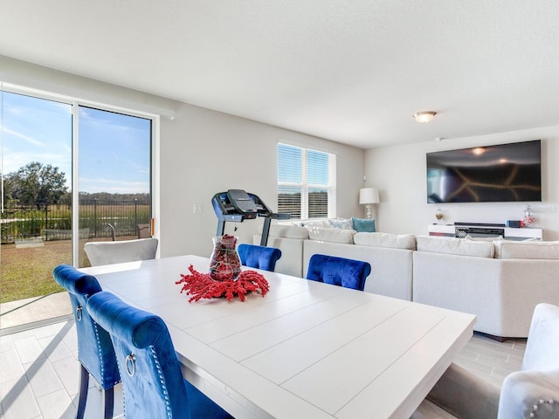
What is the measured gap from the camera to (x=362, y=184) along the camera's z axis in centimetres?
722

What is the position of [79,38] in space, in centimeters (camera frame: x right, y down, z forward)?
(-155, -133, 239)

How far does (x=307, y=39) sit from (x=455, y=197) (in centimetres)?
492

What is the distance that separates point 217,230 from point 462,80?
3223mm

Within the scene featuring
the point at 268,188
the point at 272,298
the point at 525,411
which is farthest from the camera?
the point at 268,188

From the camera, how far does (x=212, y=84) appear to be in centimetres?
331

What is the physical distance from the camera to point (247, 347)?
37.9 inches

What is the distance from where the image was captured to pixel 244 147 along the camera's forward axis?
465 cm

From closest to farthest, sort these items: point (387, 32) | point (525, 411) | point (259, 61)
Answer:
point (525, 411)
point (387, 32)
point (259, 61)

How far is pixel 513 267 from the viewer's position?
2607 millimetres

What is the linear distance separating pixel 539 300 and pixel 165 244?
379 centimetres

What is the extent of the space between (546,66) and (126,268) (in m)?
4.00

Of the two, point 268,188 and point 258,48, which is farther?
point 268,188

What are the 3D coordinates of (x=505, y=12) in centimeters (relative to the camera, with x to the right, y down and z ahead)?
(150, -131, 204)

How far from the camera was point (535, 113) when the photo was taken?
436cm

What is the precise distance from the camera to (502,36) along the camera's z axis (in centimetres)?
233

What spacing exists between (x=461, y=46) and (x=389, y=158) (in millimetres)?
4488

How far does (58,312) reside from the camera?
3.12 metres

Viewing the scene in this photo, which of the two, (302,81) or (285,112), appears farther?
(285,112)

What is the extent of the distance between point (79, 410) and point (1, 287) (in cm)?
205

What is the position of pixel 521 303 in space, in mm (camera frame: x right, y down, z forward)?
(2065, 800, 2619)

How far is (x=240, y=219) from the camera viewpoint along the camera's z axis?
3318 millimetres

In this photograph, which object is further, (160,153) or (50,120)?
(160,153)
